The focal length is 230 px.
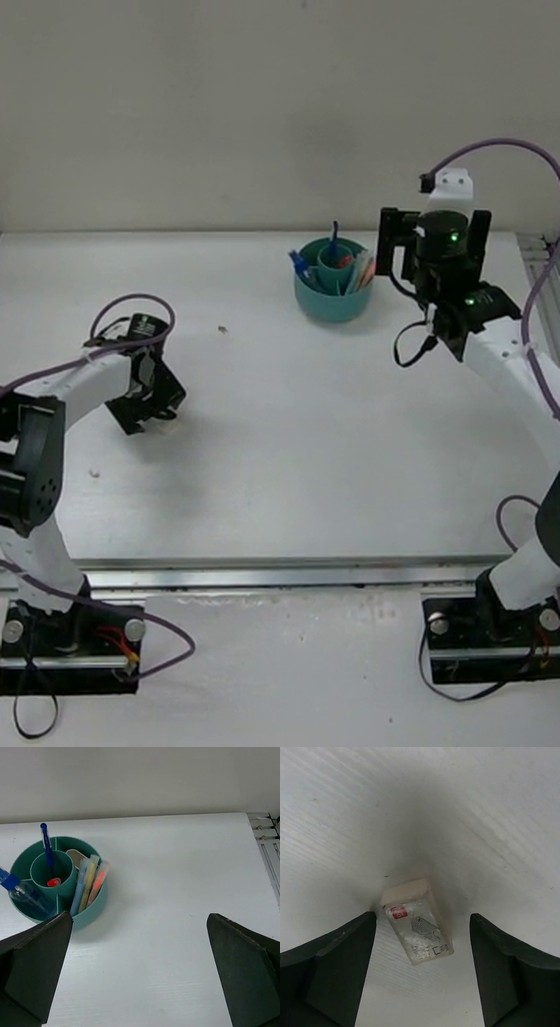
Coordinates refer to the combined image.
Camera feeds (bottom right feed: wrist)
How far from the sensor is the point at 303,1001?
68 mm

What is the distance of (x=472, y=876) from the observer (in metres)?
0.141

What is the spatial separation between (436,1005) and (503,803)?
172 mm

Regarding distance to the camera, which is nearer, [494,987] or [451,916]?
[494,987]

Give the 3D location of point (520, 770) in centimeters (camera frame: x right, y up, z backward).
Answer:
(5.1, 6.0, -11.4)

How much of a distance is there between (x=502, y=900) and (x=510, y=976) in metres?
0.087

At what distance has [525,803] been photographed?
122 mm

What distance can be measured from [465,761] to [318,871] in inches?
3.89

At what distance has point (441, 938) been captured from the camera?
144mm

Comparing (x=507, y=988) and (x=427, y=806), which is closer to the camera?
(x=507, y=988)

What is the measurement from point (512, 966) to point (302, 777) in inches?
4.79

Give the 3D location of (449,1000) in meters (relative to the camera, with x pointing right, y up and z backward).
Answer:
(0.026, -0.099, -0.197)

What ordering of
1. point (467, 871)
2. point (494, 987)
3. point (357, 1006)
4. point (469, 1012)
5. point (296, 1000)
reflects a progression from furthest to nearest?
1. point (469, 1012)
2. point (467, 871)
3. point (357, 1006)
4. point (494, 987)
5. point (296, 1000)

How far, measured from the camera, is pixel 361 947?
121mm

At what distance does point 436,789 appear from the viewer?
4.58 inches

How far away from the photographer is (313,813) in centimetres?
11.9

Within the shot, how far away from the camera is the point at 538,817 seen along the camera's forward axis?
126 mm
